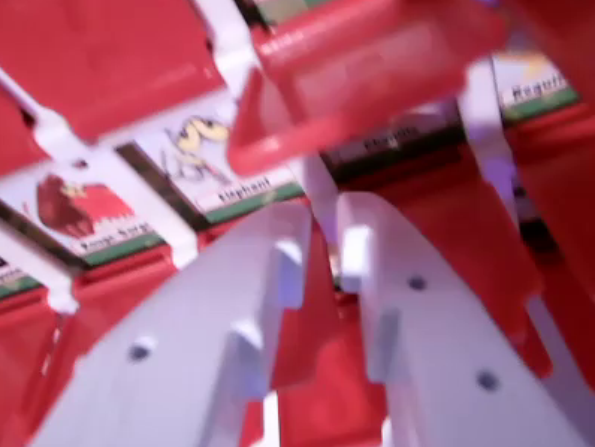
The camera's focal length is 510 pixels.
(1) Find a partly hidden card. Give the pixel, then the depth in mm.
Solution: <532, 85>, 90 mm
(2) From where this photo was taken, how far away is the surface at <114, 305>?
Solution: Approx. 109 mm
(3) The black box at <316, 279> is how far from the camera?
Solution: Not in the image
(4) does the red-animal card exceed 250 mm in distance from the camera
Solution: No
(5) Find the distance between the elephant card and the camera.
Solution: Approx. 99 mm
